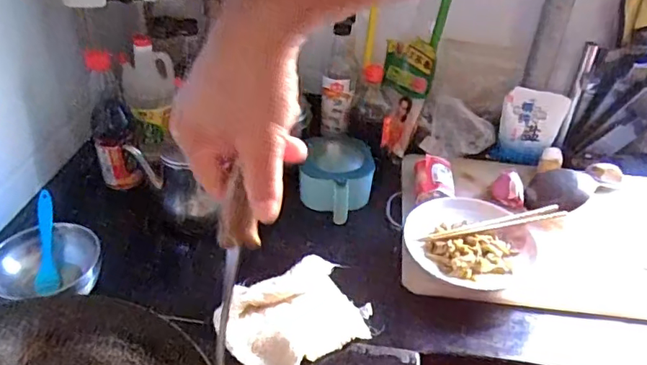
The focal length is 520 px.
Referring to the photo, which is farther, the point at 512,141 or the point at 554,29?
the point at 512,141

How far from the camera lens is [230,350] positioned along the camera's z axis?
646mm

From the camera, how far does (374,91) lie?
936mm

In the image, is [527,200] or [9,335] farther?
[527,200]

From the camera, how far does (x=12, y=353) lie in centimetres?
48.0

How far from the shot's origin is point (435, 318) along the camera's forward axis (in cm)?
72.0

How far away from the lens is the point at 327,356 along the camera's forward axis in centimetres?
64.4

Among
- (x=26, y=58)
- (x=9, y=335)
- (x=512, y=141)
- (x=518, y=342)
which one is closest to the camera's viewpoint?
(x=9, y=335)

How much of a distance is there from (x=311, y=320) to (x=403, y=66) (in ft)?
1.84

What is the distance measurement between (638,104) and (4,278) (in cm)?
106.0

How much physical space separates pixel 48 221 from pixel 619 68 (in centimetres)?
96.6

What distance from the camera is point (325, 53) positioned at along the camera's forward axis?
3.042 ft

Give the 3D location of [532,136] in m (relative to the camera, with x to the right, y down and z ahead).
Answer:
(0.388, -0.085, 0.972)

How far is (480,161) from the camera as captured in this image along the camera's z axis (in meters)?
0.99

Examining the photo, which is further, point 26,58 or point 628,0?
point 628,0

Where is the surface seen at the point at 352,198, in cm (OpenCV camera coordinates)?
(4.7, 2.5, 84.8)

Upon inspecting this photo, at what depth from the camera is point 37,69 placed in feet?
2.52

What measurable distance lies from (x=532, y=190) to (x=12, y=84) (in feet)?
2.75

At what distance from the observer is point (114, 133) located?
82.4cm

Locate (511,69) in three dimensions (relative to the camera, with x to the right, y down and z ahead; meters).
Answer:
(0.349, -0.210, 0.972)

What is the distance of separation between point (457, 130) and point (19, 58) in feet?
2.44

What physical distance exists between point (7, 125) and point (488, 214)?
2.440 feet

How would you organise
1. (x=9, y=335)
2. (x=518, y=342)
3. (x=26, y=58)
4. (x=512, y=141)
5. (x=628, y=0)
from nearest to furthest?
1. (x=9, y=335)
2. (x=518, y=342)
3. (x=26, y=58)
4. (x=628, y=0)
5. (x=512, y=141)
